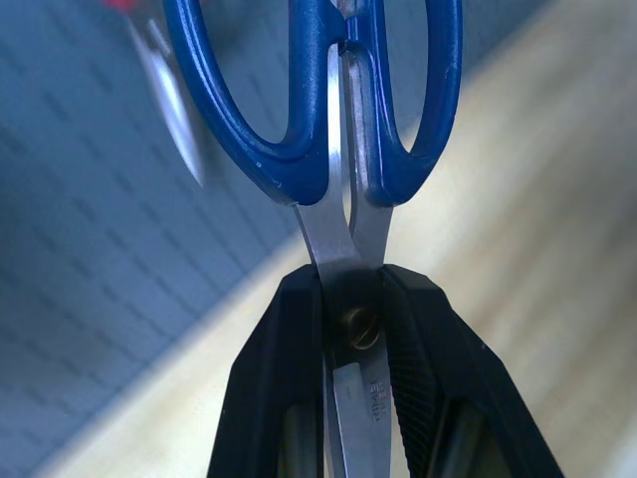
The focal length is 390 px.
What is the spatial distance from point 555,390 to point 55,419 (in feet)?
1.04

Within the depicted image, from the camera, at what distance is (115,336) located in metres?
0.26

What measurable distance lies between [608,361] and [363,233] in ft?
0.67

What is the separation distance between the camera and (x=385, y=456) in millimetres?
102

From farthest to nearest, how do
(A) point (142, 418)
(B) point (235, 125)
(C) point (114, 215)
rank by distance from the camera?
(A) point (142, 418) > (C) point (114, 215) > (B) point (235, 125)

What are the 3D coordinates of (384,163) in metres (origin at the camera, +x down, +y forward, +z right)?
(-0.018, 0.089, 0.015)

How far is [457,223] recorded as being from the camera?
0.948 feet

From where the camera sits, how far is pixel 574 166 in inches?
11.43

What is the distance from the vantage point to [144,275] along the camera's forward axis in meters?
0.25

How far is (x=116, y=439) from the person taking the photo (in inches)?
10.69

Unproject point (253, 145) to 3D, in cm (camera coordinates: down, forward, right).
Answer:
(-1.7, 7.2, -1.2)

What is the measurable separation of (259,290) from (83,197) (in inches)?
5.59

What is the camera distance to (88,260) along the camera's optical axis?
22.4 centimetres

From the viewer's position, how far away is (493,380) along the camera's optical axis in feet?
0.21

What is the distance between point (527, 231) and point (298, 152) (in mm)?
243

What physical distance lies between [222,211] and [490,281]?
0.604 feet

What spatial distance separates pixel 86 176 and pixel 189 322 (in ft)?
0.45

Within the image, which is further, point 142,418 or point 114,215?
point 142,418

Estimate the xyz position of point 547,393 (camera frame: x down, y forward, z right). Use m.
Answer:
(0.083, 0.211, 0.125)

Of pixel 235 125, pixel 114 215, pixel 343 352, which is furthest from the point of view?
pixel 114 215

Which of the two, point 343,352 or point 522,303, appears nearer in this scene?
point 343,352

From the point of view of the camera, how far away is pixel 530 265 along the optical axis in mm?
256

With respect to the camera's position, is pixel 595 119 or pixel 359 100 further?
pixel 595 119
